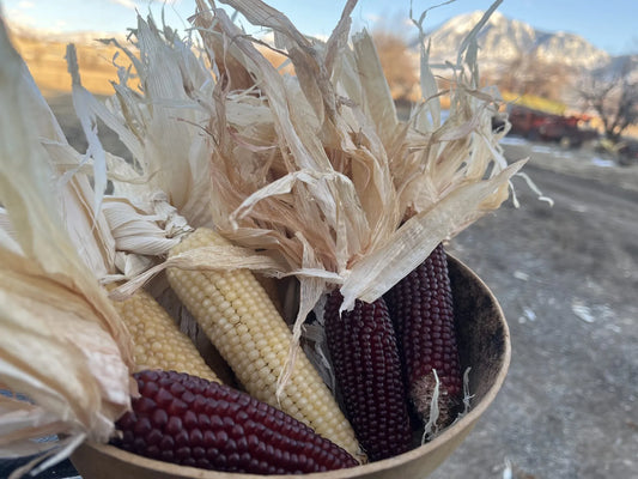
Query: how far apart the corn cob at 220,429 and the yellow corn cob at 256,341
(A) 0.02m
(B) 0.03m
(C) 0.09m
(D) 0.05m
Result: (D) 0.05m
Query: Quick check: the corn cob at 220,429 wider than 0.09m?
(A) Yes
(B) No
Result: (B) No
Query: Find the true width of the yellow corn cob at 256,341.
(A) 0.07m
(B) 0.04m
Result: (B) 0.04m
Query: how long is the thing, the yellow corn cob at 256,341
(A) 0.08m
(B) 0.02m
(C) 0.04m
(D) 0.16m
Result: (D) 0.16m
